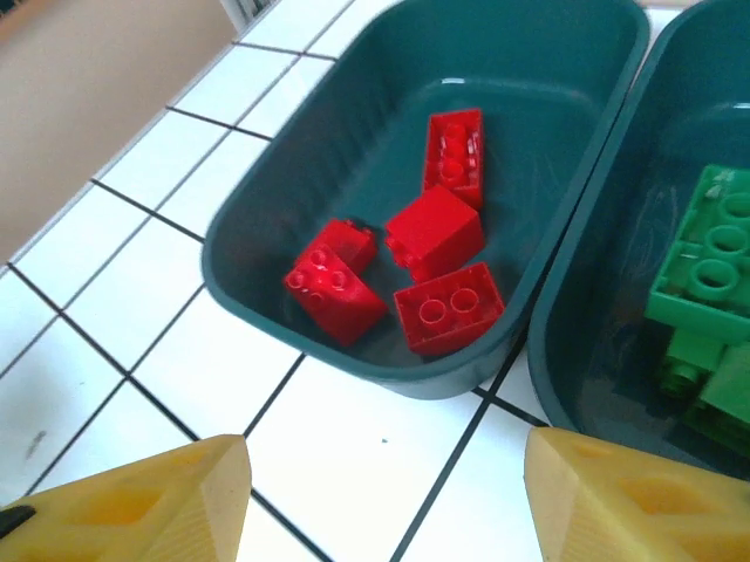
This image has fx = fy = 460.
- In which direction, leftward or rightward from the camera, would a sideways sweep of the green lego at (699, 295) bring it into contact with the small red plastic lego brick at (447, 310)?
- leftward
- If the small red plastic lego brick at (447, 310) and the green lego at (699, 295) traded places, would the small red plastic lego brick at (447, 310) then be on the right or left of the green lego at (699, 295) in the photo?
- right
